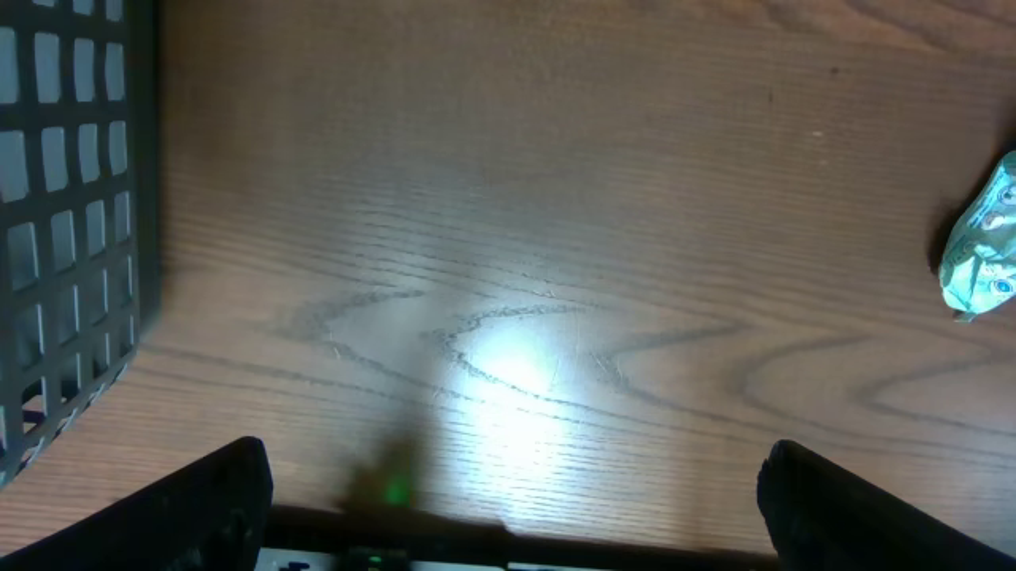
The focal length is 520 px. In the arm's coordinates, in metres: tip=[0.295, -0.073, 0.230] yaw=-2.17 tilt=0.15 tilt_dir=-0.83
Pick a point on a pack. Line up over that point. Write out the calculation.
Pack: pixel (985, 238)
Spot straight below the gripper: (498, 222)
Gap right in the picture: about 0.295 m
Gap up in the picture: about -0.002 m
Picture right, in the arm's axes = (cos(yaw), sin(yaw)) = (cos(-2.17), sin(-2.17)) = (-0.564, -0.826)
Picture up, in the arm's axes = (-sin(yaw), cos(yaw)) = (0.826, -0.564)
Move = gap right * picture right + gap up * picture up = 0.295 * (-0.564, -0.826) + (-0.002) * (0.826, -0.564) = (-0.168, -0.243) m
Goal = tip + move = (0.295, -0.073) + (-0.168, -0.243) = (0.127, -0.316) m
Length of the move = sqrt((-0.168)^2 + (-0.243)^2) = 0.295 m
Lined up before the move (within 0.02 m)? 0.295 >= 0.02, so no
